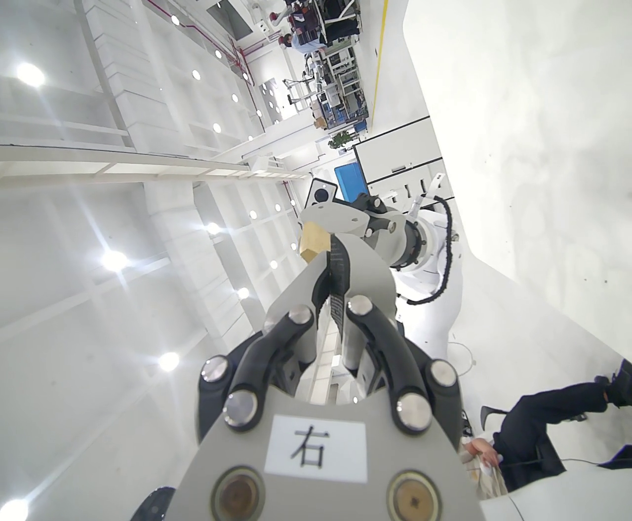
Q: Is the surface at (233, 284) nearer to the camera than the surface at (539, 387), or the other way round?
A: The surface at (539, 387)
Q: Measure the surface at (151, 235) to the surface at (184, 313), straight line. No need to be exact. Say it as you would aloud.
A: Four feet
Q: The surface at (351, 242) vs the surface at (449, 78), which is nearer the lens?
A: The surface at (351, 242)
Q: The surface at (287, 178) or the surface at (184, 313), farther from camera?
A: The surface at (287, 178)
Q: Looking at this photo, what's the depth of the surface at (151, 235)? No need to be exact. Say it as you would aloud.
A: Eleven feet
